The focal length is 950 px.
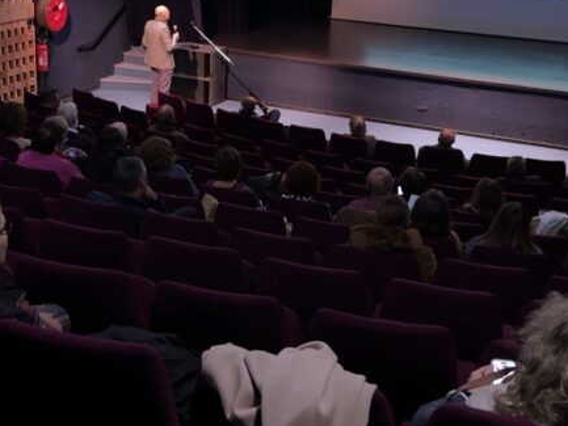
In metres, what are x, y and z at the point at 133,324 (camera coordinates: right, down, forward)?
(-0.55, 0.41, 3.47)

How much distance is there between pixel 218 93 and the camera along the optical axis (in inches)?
515

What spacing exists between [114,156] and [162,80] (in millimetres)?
6348

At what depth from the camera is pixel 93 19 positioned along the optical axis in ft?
43.8

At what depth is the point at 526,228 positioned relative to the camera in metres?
5.26

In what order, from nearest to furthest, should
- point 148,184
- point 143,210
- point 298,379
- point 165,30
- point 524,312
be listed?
1. point 298,379
2. point 524,312
3. point 143,210
4. point 148,184
5. point 165,30

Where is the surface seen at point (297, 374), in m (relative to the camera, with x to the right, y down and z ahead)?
(0.03, 0.38, 2.26)

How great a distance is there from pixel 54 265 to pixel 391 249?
1.92m

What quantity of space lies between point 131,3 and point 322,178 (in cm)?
716

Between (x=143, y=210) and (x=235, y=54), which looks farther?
(x=235, y=54)

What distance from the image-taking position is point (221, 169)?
641 cm

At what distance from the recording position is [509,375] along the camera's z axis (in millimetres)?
2575

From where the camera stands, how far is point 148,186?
20.2 feet

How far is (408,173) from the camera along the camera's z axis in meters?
6.98

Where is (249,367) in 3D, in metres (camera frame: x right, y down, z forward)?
(-0.08, 0.38, 2.33)

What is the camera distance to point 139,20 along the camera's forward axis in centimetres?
1413

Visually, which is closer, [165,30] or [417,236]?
[417,236]

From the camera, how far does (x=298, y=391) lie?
2.22 metres

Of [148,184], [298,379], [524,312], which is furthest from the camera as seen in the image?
[148,184]

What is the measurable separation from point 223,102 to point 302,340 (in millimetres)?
9872

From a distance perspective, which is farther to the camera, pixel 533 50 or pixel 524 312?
pixel 533 50

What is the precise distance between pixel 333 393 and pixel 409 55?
36.1ft

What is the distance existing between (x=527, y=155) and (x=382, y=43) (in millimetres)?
3103
